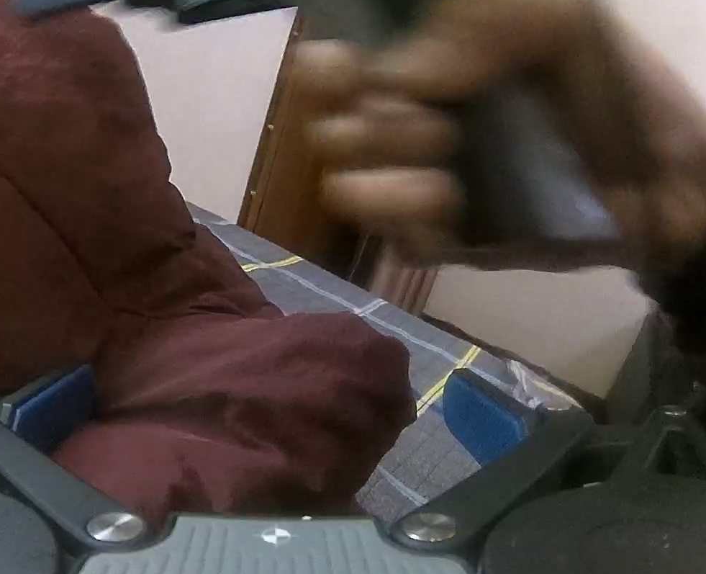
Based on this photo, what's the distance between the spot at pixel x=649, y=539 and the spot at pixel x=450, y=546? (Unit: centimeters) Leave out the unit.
2.7
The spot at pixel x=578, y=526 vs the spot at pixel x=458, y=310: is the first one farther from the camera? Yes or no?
no
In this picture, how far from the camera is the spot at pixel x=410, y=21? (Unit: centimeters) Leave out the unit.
11.6
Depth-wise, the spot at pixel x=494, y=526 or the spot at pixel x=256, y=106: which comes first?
spot at pixel x=494, y=526
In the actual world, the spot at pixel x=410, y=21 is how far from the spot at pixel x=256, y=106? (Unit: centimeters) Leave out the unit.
83.8
